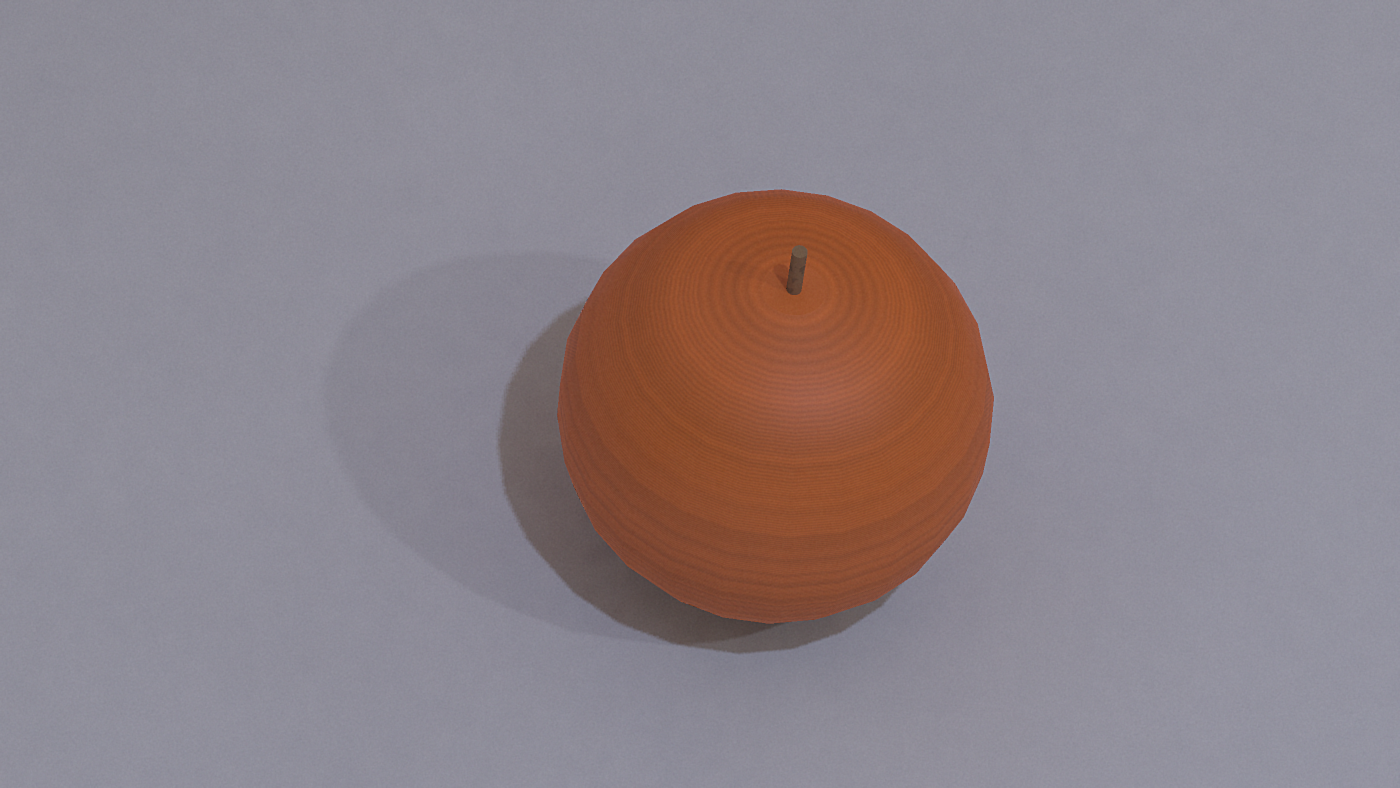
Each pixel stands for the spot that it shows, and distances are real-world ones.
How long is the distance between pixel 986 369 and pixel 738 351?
0.048 meters

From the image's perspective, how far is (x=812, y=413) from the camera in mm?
774

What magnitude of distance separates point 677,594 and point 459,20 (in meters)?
0.144

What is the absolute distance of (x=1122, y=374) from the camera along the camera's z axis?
85.9 cm

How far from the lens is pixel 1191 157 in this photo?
34.97 inches

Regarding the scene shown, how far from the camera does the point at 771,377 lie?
774mm

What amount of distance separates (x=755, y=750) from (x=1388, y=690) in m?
0.110

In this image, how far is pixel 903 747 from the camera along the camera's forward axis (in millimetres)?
812

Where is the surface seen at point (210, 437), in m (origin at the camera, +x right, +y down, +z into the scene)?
(-0.084, 0.008, 0.836)

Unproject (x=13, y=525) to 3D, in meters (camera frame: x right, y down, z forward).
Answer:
(-0.117, 0.022, 0.823)

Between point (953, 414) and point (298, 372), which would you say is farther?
point (298, 372)

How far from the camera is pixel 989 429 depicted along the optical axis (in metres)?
0.802

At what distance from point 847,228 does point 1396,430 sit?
0.401 feet

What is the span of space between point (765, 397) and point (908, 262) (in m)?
0.038

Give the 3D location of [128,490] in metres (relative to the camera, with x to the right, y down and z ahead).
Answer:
(-0.098, 0.017, 0.829)

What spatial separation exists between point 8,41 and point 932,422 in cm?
20.3

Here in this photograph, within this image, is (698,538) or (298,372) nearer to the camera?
(698,538)

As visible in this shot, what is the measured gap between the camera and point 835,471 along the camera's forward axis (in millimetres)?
775

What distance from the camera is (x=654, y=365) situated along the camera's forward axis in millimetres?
780

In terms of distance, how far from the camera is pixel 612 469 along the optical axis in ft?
2.581
